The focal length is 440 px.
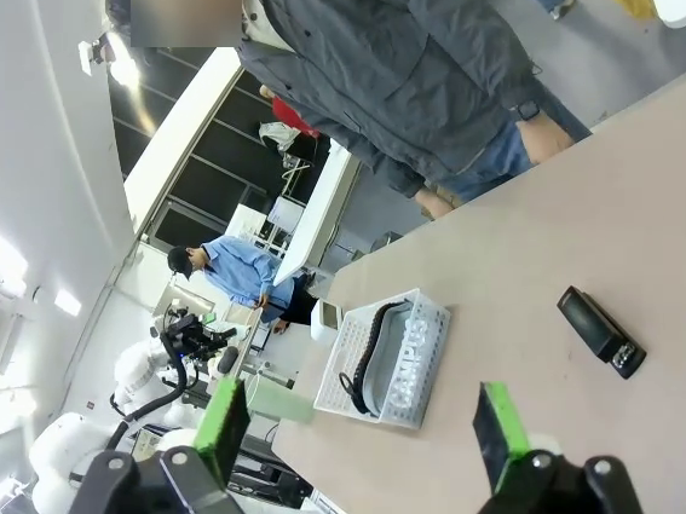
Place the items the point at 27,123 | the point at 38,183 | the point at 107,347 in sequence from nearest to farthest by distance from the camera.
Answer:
the point at 27,123
the point at 38,183
the point at 107,347

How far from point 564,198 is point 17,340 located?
4.326 metres

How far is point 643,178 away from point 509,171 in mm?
378

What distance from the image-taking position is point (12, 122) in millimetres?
2116

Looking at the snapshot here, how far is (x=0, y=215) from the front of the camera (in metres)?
2.380

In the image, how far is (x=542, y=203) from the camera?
613 millimetres

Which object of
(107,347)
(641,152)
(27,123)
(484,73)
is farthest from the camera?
(107,347)

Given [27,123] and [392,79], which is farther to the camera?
[27,123]

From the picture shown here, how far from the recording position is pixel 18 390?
358.8cm

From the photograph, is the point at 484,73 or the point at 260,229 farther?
the point at 260,229

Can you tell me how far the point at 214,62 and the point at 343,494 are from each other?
21.786ft

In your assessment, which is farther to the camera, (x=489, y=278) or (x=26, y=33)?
(x=26, y=33)

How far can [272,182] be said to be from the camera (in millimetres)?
6807

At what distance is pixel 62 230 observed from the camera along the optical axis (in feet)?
11.851

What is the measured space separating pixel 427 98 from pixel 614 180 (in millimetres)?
336

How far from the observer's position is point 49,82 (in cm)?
232.9

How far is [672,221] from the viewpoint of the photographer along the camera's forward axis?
1.174ft

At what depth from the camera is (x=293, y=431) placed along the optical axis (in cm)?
120.7

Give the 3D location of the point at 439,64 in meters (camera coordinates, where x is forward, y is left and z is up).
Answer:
(0.650, -0.156, 0.306)

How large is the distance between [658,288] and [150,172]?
6663 millimetres

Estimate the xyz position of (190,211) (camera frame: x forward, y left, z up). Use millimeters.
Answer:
(6555, 2362, 717)

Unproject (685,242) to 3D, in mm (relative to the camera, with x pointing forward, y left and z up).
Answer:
(334, -329, 14)

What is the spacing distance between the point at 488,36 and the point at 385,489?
736 mm
